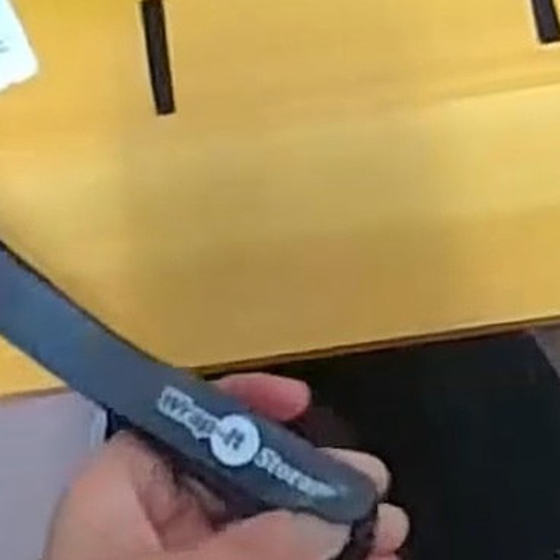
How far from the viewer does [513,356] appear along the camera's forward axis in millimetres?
524

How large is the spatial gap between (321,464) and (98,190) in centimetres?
18.4

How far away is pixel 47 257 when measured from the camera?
427mm

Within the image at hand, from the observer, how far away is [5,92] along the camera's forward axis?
0.463m

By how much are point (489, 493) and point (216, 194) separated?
0.656ft

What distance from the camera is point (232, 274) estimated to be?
0.441m

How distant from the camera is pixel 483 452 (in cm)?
53.3

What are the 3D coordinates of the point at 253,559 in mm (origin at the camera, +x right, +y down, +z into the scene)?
(-7, 70, 281)

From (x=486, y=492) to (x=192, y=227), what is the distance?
200mm

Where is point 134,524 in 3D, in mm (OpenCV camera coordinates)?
(-38, 64, 297)

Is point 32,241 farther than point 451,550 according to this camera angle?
No

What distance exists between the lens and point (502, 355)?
0.527 metres

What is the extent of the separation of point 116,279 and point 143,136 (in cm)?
6.5

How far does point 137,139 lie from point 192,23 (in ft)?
0.189

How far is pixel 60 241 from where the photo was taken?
429 mm

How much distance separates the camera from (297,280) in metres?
0.449

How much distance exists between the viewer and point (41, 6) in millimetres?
472

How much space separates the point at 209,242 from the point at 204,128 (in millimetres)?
50

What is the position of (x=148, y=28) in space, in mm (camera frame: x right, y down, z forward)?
(-55, -106, 466)
